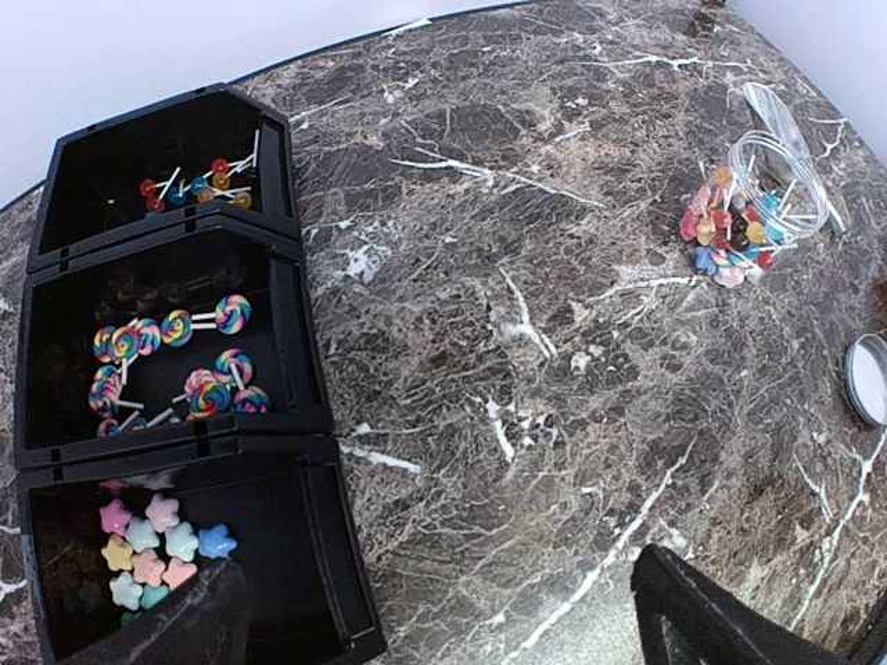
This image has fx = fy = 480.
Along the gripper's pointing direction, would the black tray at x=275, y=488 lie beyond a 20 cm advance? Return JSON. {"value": false}
